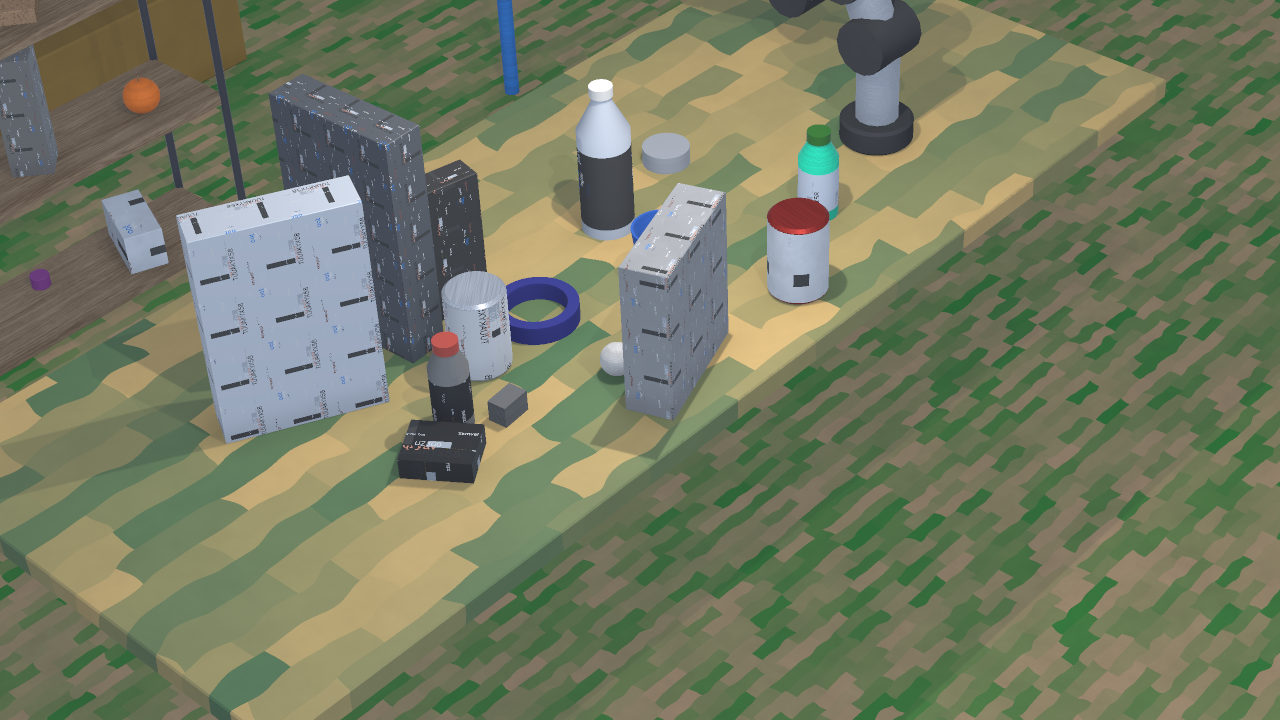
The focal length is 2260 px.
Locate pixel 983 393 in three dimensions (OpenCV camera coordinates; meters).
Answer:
(0.544, 0.053, 3.581)

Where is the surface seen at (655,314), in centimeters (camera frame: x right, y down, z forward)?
(1.7, -5.0, 247.1)

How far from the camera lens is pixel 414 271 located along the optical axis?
2.591 m

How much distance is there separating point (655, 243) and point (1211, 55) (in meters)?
2.207

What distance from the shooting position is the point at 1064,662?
3120mm

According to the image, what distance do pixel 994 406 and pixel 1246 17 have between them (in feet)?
4.375

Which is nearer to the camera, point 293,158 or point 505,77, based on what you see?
point 293,158

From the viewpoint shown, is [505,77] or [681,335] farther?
[505,77]

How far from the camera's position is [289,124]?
2568 mm

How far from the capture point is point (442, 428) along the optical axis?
2.517 meters

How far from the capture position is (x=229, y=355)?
2485 millimetres

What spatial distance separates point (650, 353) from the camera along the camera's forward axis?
250.8 centimetres

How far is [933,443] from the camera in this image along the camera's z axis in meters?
3.492

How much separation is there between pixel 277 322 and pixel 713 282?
19.46 inches

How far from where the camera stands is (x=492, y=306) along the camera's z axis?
2564 millimetres

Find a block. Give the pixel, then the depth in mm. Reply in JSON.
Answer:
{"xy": [507, 405], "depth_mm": 2546}

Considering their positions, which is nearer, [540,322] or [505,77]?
[540,322]

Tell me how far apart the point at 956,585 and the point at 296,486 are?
1137 mm
